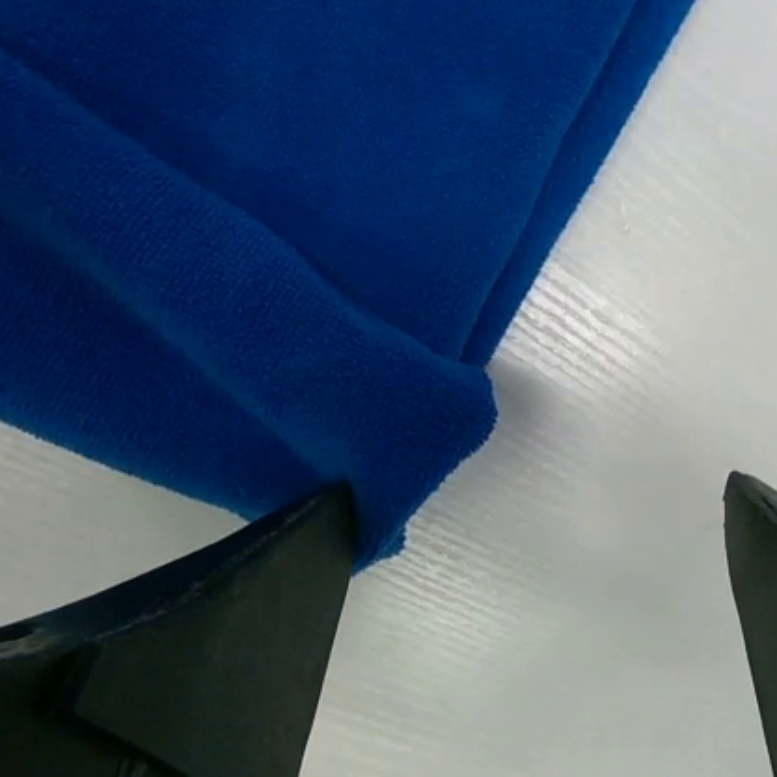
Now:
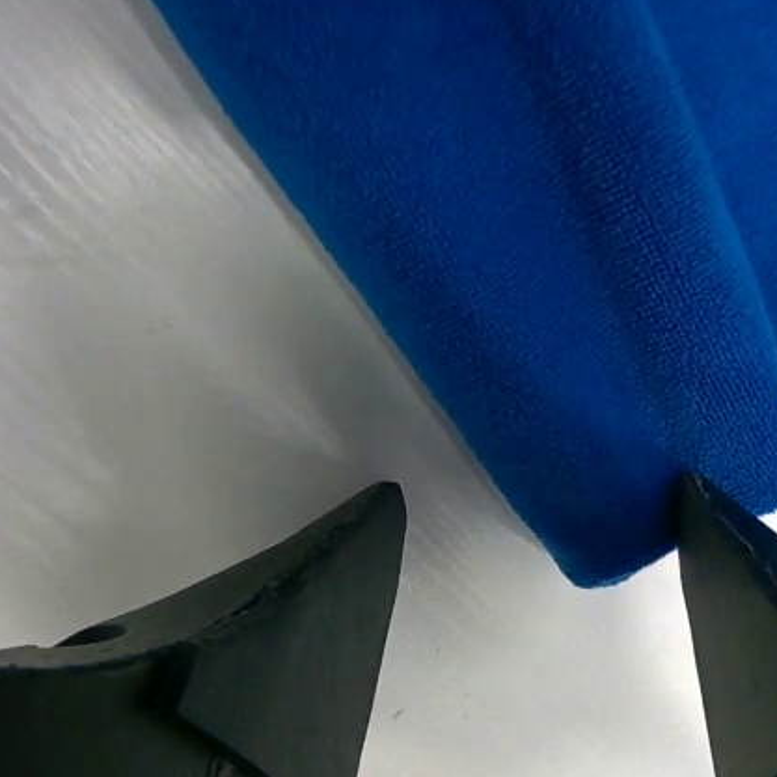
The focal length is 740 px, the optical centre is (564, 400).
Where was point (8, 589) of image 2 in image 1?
out of view
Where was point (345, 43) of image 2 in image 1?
out of view
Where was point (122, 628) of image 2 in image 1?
on the gripper
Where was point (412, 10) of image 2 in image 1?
out of view
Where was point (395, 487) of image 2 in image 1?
on the gripper
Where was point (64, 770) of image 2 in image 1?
on the gripper
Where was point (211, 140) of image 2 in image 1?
out of view
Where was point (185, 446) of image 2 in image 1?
out of view
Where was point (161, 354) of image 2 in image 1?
out of view
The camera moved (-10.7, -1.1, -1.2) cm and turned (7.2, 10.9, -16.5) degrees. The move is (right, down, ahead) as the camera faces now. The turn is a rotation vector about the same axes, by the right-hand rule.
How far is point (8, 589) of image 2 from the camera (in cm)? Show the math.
Match in image 1: out of view, so can't triangulate
Depth by eye ≈ 12.5 cm
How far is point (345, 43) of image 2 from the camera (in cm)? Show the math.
Match in image 1: out of view, so can't triangulate
Depth by eye ≈ 12.0 cm
